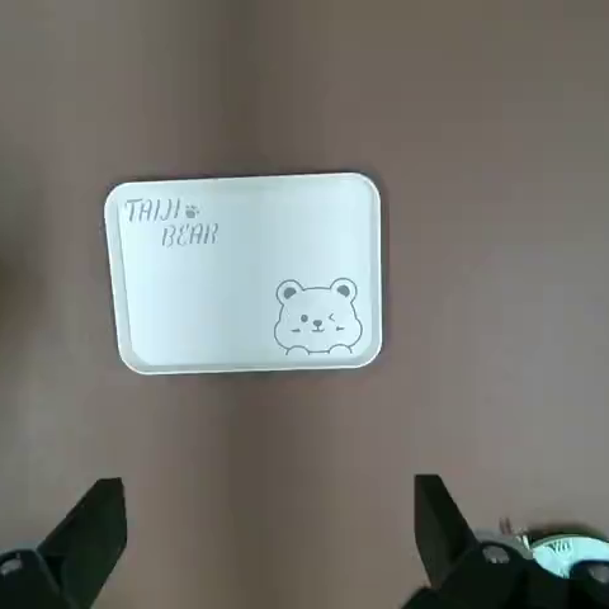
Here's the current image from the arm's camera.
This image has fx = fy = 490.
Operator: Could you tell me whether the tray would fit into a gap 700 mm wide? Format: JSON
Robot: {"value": true}
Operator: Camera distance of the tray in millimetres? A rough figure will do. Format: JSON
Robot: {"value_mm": 564}
